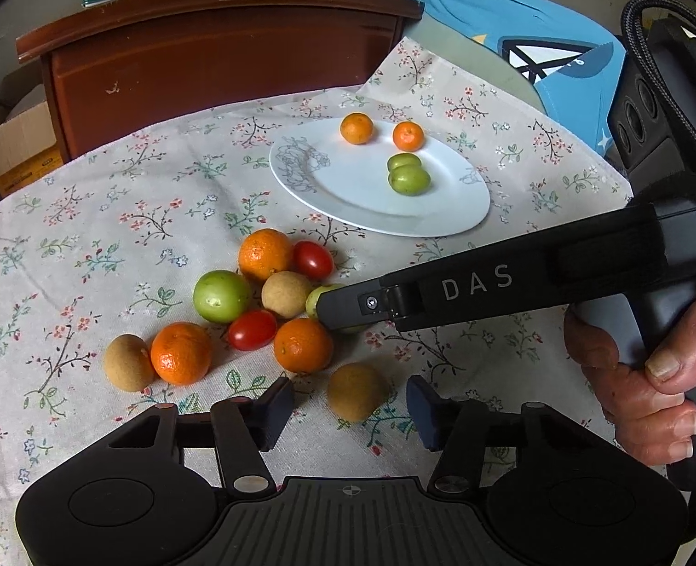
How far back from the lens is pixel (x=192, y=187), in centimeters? 25.7 centimeters.
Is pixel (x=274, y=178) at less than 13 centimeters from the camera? No.
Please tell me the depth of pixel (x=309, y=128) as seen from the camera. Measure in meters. 0.331 meters.
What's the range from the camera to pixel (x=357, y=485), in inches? 2.2 inches.
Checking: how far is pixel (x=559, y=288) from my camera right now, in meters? 0.073 meters.
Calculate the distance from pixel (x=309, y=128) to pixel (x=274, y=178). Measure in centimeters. 8.9 centimeters.
